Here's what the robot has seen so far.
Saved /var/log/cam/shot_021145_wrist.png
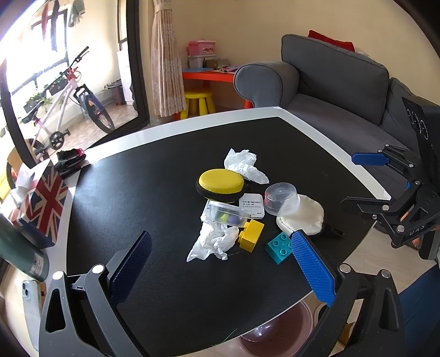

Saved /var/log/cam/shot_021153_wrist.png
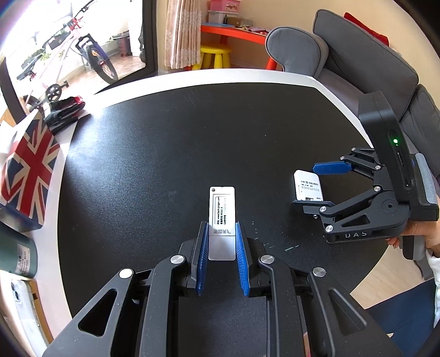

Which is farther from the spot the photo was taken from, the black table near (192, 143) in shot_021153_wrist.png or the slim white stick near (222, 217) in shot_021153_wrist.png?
The black table.
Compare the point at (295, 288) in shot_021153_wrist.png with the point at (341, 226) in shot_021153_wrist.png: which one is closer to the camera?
The point at (295, 288) in shot_021153_wrist.png.
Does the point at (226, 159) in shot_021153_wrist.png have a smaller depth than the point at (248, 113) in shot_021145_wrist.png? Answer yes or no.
Yes.
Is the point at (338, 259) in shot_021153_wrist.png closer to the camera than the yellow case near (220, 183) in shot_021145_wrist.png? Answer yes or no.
Yes.
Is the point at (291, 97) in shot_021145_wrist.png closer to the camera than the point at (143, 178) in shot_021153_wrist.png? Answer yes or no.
No.
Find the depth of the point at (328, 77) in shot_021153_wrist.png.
56.6 cm.
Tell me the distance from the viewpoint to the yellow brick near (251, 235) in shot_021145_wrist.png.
20.0 cm.
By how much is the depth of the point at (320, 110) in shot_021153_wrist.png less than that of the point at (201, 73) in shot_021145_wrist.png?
69.4 cm.
